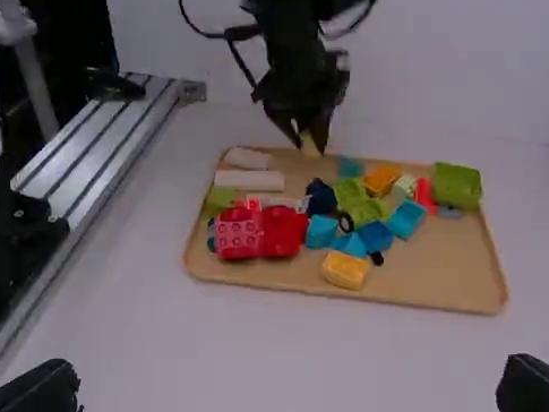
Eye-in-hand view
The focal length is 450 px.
<question>Tell me the distance from the viewpoint to point column 513, row 160.
Options: 375.1 cm | 125.2 cm | 72.3 cm | 216.7 cm</question>
<answer>72.3 cm</answer>
<question>quick q: the block seen at column 310, row 147 under 100 cm from the cam?
Options: No | Yes</question>
<answer>Yes</answer>
<question>how about point column 205, row 384, is it farther than 80 cm from the camera
Options: Yes | No</question>
<answer>No</answer>
<question>Please report the distance between the lens and point column 546, row 403.
Options: 33.9 cm | 3.5 cm | 16.0 cm | 7.5 cm</question>
<answer>7.5 cm</answer>
<question>At what distance from the camera does point column 429, row 139 appear?
Options: 9.3 cm | 75.7 cm | 37.6 cm | 18.7 cm</question>
<answer>75.7 cm</answer>
<question>Camera-to-point column 215, row 232 range?
Options: 51.4 cm | 103.6 cm</question>
<answer>51.4 cm</answer>
<question>How far off is point column 395, row 131 from whoever took this picture?
Options: 142.0 cm | 261.4 cm | 77.2 cm</question>
<answer>77.2 cm</answer>
<question>Find the depth of point column 274, row 294.
Options: 75.4 cm | 49.7 cm</question>
<answer>49.7 cm</answer>
